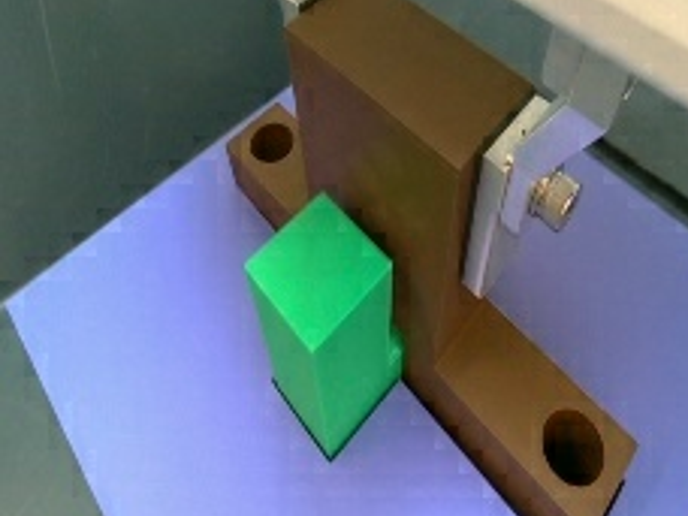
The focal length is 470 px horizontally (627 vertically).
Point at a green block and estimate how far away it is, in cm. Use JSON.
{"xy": [321, 288], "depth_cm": 12.8}
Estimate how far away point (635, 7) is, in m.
0.062
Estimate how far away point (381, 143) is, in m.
0.120
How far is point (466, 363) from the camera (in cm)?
16.4
